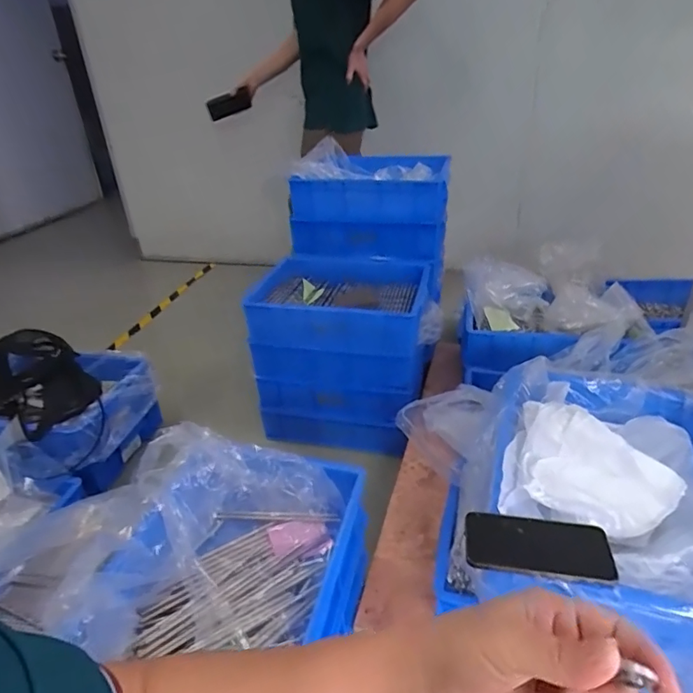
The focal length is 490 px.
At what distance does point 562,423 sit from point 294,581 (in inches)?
17.56

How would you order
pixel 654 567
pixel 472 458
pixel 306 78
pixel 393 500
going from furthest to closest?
pixel 306 78 > pixel 393 500 > pixel 472 458 > pixel 654 567

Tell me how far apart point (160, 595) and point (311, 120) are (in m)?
1.341

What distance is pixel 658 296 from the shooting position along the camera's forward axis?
1.540 metres

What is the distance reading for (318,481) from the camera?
79.0cm

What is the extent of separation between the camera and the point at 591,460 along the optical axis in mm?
679

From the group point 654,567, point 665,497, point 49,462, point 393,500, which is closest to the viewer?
point 654,567

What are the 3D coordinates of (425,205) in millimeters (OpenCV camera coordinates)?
(191, -343, 1184)

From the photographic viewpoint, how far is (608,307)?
114.0cm

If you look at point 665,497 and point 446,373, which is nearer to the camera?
point 665,497

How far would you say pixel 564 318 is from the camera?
1105 millimetres

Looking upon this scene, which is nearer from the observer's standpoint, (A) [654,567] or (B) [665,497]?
(A) [654,567]

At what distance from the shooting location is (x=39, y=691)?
247 millimetres

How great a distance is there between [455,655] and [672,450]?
657 millimetres

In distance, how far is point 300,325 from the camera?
1128 millimetres

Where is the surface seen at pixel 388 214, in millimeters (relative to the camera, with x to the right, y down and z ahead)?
(106, -331, 1219)

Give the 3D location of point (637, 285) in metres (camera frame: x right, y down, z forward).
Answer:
(0.948, -0.198, 1.583)

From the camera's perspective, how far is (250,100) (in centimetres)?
159.9

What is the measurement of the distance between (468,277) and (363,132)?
711mm

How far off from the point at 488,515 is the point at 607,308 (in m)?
0.741

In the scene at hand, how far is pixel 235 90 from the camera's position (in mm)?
1524

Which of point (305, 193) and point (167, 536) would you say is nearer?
point (167, 536)

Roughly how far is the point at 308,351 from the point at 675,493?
0.757 metres
